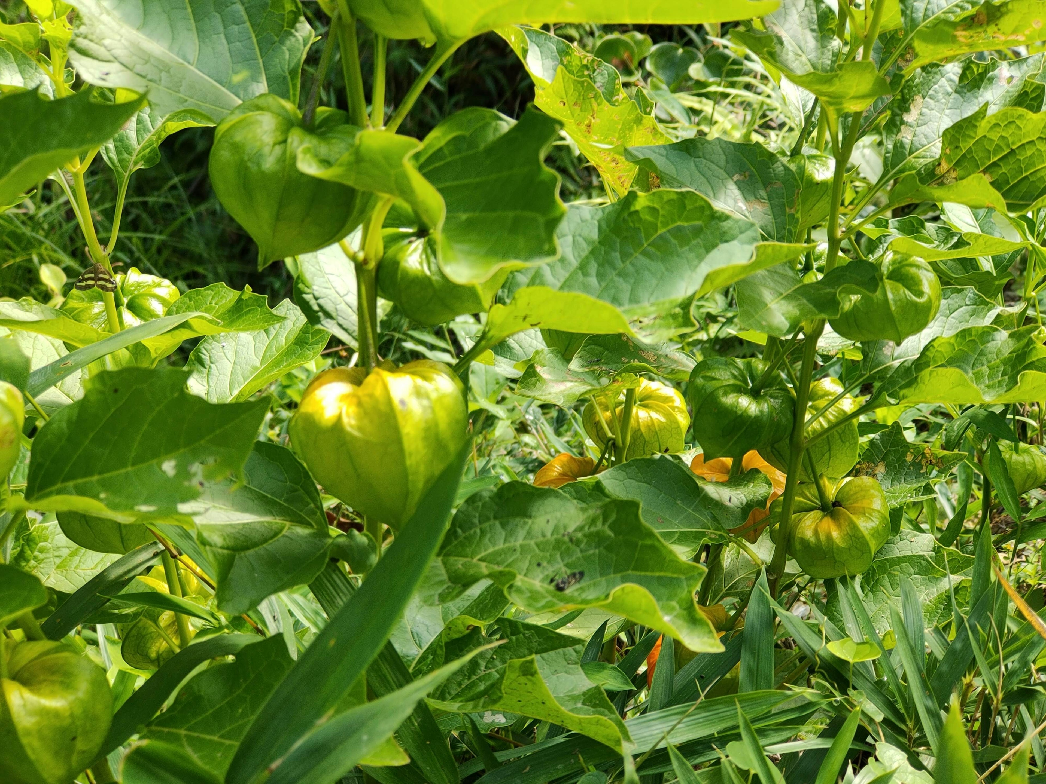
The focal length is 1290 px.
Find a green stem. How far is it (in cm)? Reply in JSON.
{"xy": [795, 454], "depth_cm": 47.2}
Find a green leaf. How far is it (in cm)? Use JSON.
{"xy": [651, 252], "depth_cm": 37.3}
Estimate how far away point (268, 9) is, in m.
0.37
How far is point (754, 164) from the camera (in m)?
0.45
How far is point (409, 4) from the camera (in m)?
0.34
